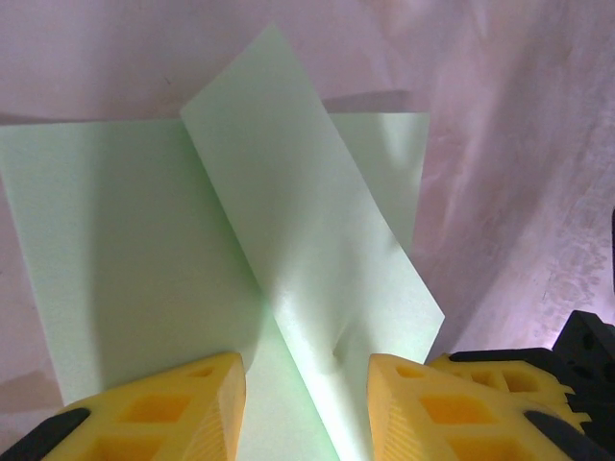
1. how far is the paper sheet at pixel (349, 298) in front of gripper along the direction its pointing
22 mm
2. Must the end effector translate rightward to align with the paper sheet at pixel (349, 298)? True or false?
true
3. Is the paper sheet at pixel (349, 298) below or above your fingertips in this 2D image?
above
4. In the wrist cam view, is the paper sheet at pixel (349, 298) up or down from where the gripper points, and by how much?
up: 6 mm
